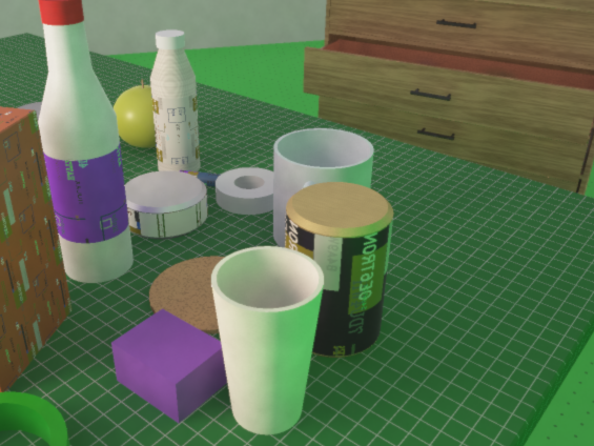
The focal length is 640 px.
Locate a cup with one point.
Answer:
(269, 335)

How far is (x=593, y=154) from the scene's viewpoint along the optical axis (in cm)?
180.9

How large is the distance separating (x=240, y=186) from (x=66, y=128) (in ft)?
0.803

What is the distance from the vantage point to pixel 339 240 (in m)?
0.417

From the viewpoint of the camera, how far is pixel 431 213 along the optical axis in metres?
0.662

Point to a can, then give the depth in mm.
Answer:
(346, 260), 425 mm

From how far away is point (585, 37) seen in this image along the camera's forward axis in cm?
167.7

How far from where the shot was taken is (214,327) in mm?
490

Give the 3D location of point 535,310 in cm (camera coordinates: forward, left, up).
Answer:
(52.8, -19.1, -7.0)

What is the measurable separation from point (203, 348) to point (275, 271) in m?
0.074

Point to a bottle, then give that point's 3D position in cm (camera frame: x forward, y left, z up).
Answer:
[82, 150], at (48.0, 16.4, 5.5)

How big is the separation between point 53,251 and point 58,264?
1.4 cm

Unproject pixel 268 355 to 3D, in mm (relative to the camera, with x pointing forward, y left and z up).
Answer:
(367, 16, -75)

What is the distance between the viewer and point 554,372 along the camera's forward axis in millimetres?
467

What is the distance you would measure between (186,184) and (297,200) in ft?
0.693

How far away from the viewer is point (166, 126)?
27.12 inches

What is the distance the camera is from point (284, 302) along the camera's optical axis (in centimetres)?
41.5
